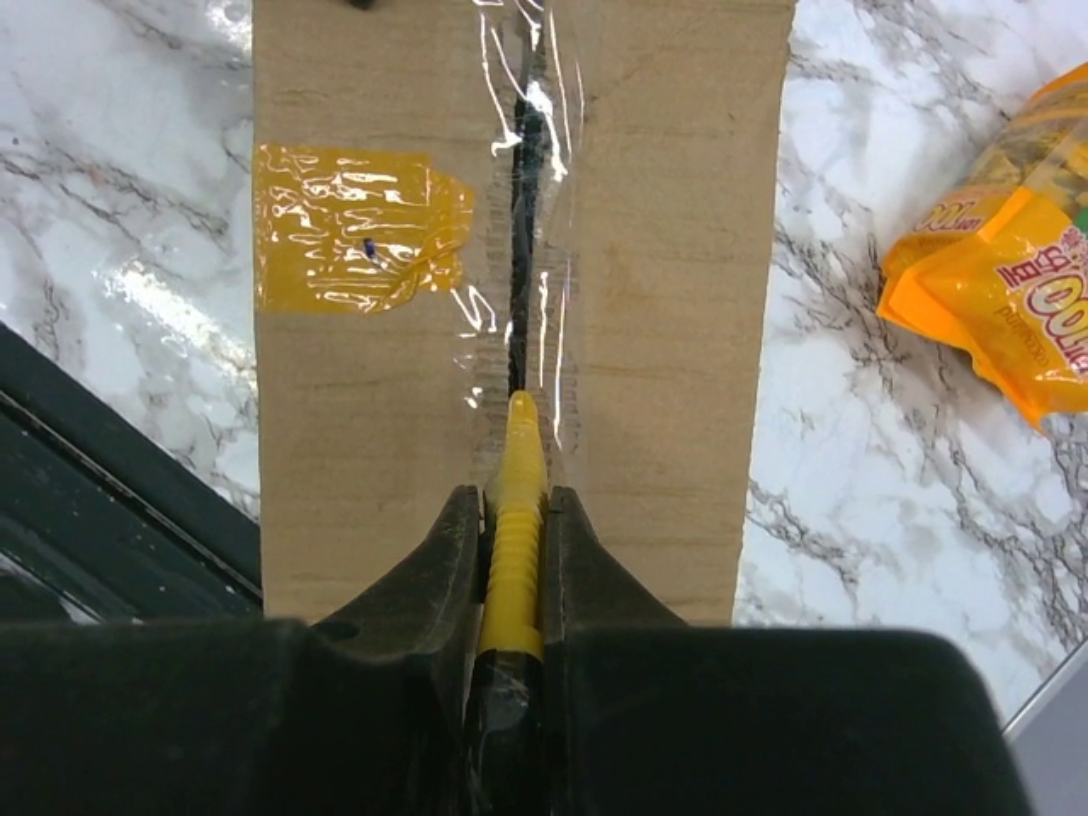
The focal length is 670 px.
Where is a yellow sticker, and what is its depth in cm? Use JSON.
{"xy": [357, 228], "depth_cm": 19.4}
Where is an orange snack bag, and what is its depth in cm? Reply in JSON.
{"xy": [988, 279], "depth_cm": 33.6}
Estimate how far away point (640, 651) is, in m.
0.04
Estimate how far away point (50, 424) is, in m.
0.36
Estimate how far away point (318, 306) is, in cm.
19.4
